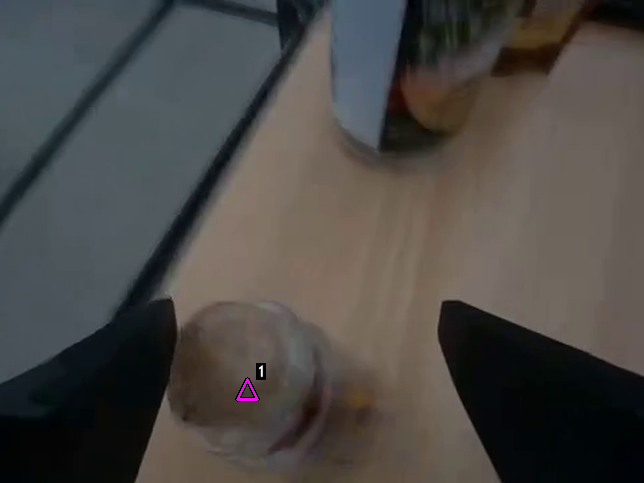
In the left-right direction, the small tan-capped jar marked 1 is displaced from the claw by 0.6 inches to the left.
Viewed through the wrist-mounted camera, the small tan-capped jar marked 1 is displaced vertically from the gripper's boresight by 0.3 inches down.
